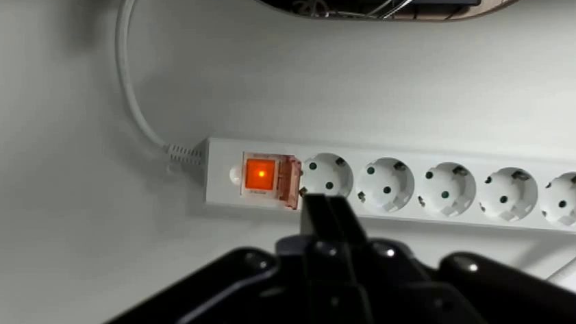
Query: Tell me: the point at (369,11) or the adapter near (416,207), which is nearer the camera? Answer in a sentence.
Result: The adapter near (416,207) is closest.
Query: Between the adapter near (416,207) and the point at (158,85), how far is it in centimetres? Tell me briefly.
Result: Around 20.8cm, point to point.
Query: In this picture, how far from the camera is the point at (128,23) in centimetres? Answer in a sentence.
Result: The camera is 36.0cm from the point at (128,23).
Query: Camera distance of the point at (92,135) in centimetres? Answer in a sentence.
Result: I'd say 37.5cm.
